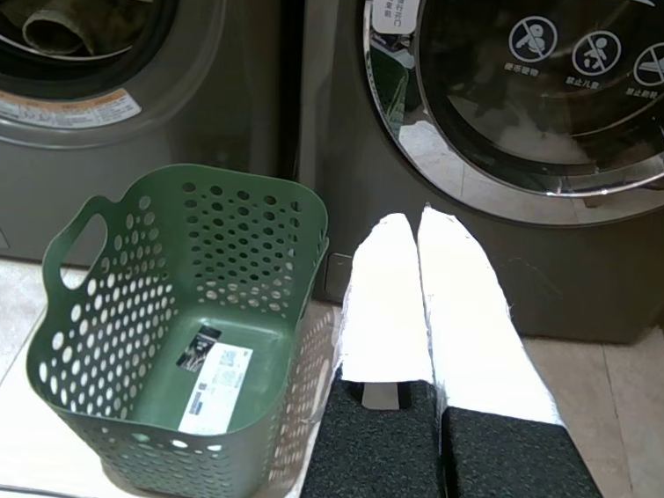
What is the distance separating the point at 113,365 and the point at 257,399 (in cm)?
23.8

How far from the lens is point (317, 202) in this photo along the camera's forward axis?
813 millimetres

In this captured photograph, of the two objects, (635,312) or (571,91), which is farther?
(635,312)

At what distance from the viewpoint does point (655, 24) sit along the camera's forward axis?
599mm

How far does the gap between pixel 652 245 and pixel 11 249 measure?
1.081 m

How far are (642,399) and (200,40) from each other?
937 mm

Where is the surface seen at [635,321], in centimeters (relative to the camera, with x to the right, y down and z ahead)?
(54.5, 13.0, 97.1)

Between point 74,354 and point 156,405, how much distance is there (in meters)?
0.250

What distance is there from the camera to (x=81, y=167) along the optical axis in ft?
2.937

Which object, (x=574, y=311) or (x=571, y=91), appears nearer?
(x=571, y=91)

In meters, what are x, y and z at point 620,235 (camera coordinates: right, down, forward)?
(0.436, -0.021, 0.820)

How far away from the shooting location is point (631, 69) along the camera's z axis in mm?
640

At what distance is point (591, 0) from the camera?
1.946 ft

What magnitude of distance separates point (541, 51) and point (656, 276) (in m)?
0.461

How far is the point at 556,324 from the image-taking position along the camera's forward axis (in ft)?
3.279

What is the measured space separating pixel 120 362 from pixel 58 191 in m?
0.306

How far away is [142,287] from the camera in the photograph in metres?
0.853

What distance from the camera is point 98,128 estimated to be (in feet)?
2.801

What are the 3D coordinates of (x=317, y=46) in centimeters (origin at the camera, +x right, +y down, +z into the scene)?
(-1.5, -25.2, 70.9)

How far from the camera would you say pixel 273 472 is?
854 millimetres

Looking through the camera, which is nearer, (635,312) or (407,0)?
(407,0)
